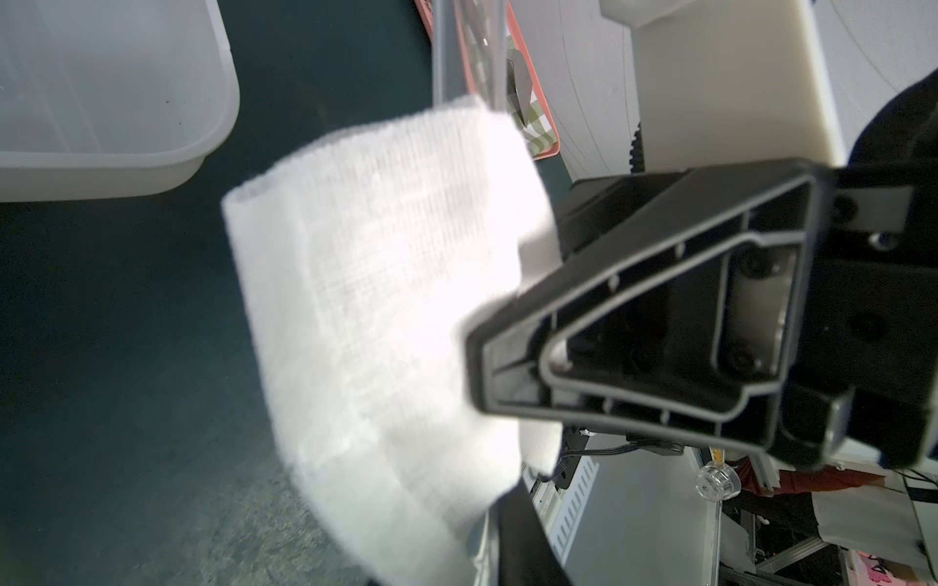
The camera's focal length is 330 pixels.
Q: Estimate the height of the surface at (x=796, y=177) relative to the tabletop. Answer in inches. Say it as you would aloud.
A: ten inches
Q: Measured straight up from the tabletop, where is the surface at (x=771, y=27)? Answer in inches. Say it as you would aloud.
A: ten inches
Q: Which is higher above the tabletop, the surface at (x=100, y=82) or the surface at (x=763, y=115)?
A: the surface at (x=763, y=115)
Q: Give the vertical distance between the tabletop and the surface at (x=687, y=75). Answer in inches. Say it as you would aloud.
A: nine inches
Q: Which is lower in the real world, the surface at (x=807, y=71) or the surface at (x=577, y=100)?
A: the surface at (x=577, y=100)
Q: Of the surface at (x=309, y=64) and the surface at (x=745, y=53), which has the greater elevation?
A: the surface at (x=745, y=53)
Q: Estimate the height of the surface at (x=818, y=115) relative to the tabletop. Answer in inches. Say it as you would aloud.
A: ten inches
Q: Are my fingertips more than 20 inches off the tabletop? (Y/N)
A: N
